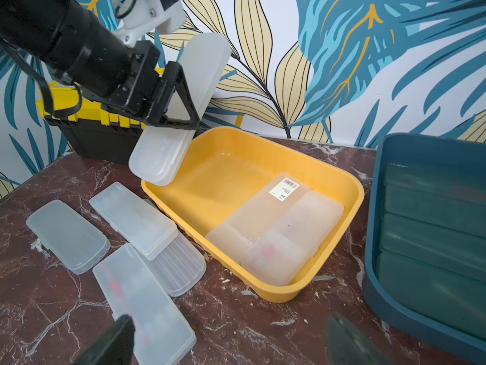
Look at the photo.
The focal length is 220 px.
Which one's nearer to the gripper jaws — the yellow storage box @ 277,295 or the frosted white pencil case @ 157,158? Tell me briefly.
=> Pretty sure it's the yellow storage box.
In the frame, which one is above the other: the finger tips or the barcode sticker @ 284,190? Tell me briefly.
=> The barcode sticker @ 284,190 appears above the finger tips in the frame.
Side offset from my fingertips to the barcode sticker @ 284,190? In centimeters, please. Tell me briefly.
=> It's 10.2 centimetres right.
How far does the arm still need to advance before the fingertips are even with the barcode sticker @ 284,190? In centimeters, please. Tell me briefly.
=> About 32.8 centimetres along the axis.
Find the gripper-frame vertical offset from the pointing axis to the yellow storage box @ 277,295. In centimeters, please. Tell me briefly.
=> Shift 12.7 centimetres down.
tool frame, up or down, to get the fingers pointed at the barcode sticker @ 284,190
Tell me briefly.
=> Move down.
